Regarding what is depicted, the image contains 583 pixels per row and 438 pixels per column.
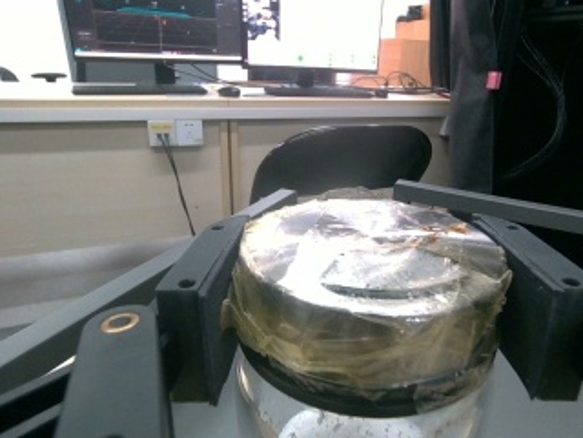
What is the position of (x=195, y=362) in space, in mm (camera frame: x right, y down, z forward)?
(-18, 27, 77)

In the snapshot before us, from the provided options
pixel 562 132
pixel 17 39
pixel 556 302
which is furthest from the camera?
pixel 17 39

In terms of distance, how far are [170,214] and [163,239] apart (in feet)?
0.35

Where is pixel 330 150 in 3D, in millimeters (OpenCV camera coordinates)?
(89, -154, 889)

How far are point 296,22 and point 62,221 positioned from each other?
1.15 m

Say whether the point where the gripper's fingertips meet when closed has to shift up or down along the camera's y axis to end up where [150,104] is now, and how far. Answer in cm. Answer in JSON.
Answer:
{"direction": "up", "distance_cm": 38.0}

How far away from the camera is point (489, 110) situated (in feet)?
4.31

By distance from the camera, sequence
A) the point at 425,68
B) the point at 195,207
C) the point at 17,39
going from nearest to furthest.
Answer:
1. the point at 195,207
2. the point at 425,68
3. the point at 17,39

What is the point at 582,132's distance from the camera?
1.19 metres

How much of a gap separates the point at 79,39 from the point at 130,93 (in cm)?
27.2

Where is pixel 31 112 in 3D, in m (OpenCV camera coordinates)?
(-0.756, -0.312, 1.214)

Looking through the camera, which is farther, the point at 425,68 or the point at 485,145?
the point at 425,68

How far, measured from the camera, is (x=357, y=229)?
9.5 centimetres

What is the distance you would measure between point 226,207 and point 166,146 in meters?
0.31

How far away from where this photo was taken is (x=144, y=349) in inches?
2.53

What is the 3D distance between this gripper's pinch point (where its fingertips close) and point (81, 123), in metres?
1.38

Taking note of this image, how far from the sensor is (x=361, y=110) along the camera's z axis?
5.071 ft

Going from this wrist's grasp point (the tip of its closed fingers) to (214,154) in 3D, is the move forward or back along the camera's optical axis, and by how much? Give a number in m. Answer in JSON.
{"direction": "forward", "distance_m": 1.338}

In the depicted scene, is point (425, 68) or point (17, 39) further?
point (17, 39)

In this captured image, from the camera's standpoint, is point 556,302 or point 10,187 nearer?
point 556,302

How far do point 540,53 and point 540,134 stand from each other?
0.27 metres

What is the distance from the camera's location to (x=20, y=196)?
4.285ft

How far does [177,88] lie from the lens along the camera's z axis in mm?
1528

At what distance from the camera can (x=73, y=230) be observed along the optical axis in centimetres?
140.4

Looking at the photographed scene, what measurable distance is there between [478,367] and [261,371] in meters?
0.04

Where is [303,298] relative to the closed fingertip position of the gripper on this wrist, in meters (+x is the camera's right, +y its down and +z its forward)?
(-0.016, 0.007, -0.041)

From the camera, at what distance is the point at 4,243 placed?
53.28 inches
